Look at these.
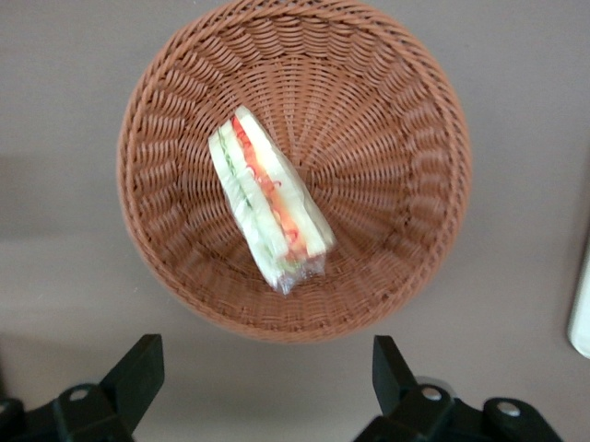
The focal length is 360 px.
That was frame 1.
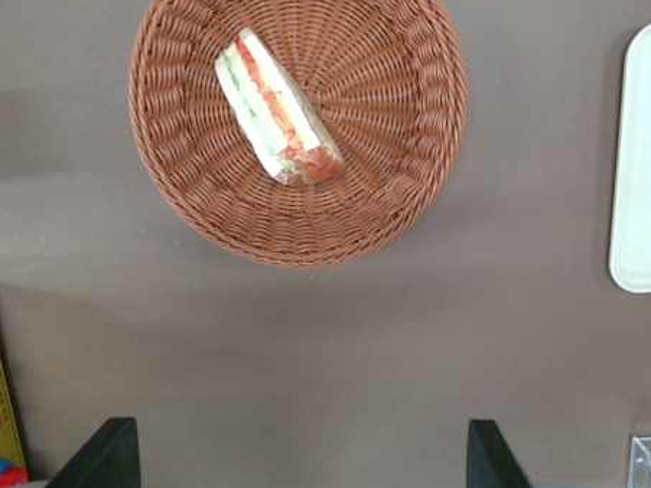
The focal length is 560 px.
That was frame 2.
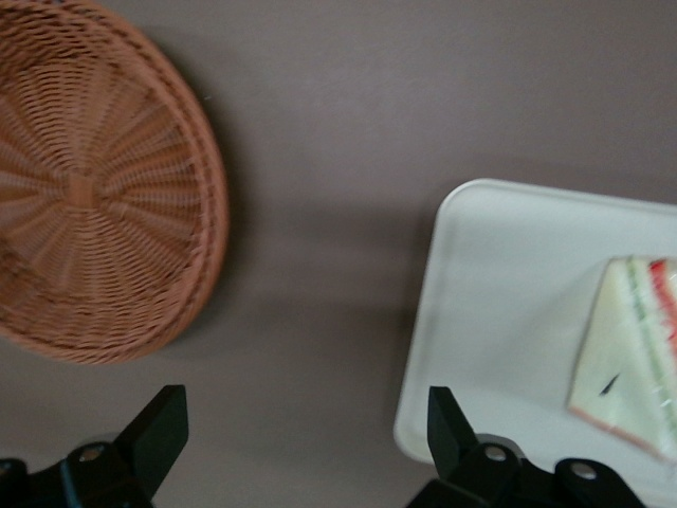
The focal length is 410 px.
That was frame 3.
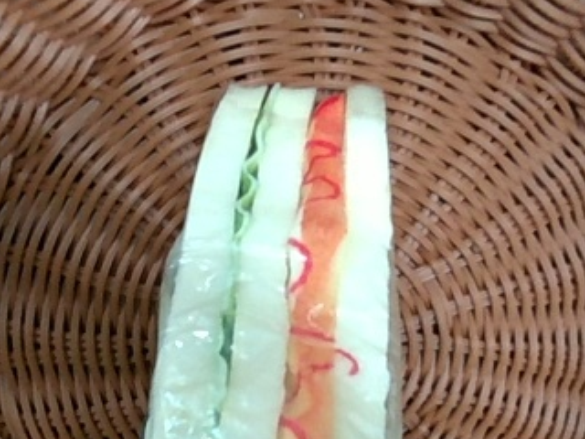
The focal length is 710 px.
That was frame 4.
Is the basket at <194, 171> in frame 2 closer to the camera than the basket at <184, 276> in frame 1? No
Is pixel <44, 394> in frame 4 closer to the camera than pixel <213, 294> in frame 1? Yes
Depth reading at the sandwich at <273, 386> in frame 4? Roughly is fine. 6 in
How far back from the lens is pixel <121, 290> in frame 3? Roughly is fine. 15 in
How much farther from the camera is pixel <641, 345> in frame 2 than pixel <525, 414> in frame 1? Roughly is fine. 20 in
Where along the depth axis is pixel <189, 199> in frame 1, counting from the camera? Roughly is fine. 13 in
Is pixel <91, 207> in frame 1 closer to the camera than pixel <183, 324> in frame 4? No
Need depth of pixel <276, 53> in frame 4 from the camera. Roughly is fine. 9 in
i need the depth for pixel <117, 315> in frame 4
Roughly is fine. 9 in
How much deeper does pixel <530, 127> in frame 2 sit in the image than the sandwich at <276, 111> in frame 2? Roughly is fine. 4 in
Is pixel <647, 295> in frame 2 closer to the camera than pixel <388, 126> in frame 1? No
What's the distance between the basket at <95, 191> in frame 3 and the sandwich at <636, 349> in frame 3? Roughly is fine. 19 in
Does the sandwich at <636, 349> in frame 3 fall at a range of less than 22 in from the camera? Yes
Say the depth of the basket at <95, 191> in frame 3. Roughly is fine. 14 in
